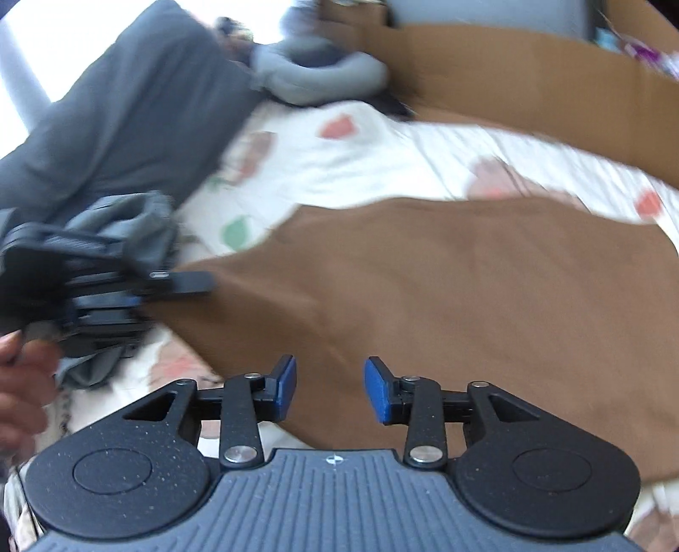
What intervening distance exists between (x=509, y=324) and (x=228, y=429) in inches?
11.26

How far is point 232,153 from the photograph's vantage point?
627 millimetres

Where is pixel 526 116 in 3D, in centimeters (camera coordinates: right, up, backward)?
(39.5, 36.4, -50.3)

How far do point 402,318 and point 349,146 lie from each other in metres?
0.367

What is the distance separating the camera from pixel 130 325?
0.187 meters

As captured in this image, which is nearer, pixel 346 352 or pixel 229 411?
pixel 229 411

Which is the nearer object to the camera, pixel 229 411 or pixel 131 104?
pixel 229 411

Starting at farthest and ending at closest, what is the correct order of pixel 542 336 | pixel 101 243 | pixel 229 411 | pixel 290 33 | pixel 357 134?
1. pixel 290 33
2. pixel 357 134
3. pixel 542 336
4. pixel 101 243
5. pixel 229 411

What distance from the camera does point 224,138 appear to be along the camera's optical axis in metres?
0.611

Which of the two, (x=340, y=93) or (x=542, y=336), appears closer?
(x=542, y=336)

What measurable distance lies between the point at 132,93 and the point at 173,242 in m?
0.341

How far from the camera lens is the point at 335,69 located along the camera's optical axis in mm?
562

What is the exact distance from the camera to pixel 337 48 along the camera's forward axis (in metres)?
0.628

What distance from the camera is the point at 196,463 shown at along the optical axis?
52 mm

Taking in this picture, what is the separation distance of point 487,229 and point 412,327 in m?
0.156

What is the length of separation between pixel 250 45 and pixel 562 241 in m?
0.791

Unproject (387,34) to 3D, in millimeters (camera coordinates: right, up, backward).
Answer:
(118, 617, -574)

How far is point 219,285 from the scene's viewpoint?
211 mm

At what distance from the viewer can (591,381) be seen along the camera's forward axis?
207 millimetres

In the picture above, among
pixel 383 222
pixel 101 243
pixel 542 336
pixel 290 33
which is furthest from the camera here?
pixel 290 33

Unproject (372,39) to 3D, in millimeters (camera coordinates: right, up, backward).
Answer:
(86, 628, -606)

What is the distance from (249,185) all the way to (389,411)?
1.841 feet

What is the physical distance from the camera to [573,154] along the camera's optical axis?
1.359 ft
